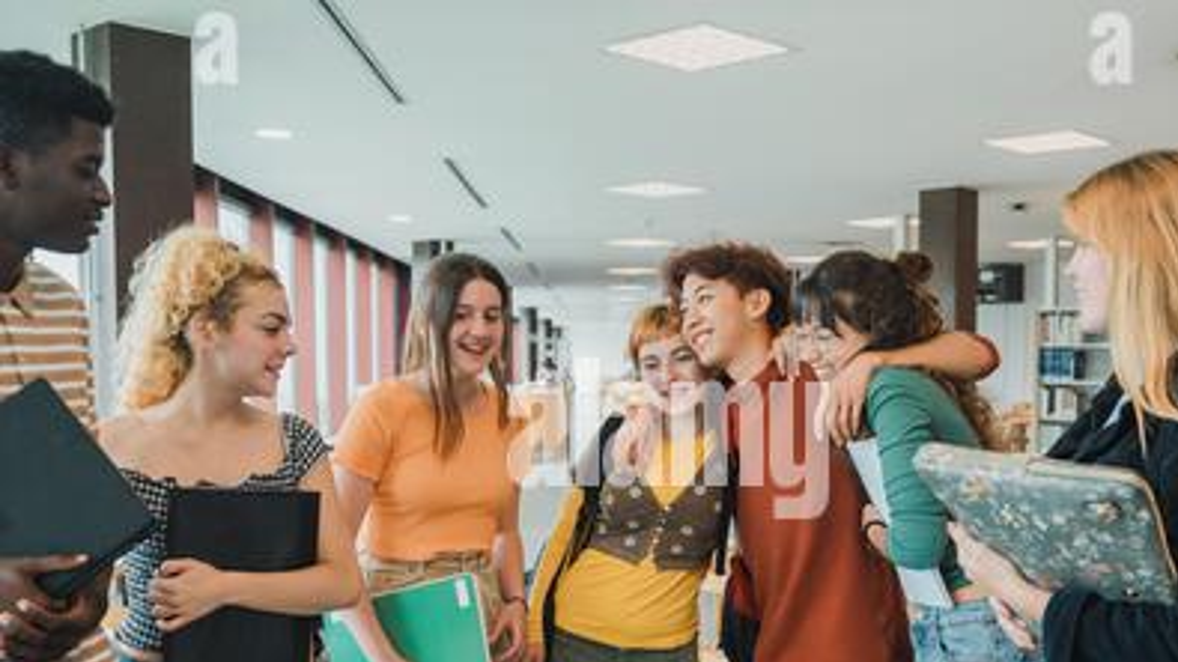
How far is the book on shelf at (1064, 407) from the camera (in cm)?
797.7
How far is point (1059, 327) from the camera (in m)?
8.414
